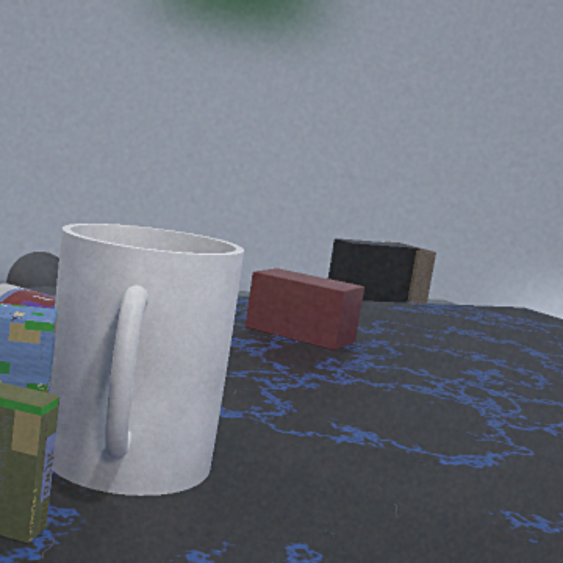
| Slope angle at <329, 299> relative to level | 90 degrees |
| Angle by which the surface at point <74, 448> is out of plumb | 2 degrees |
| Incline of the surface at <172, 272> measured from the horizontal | 90 degrees |
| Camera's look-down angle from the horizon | 9 degrees |
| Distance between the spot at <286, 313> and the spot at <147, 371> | 38.7 centimetres |
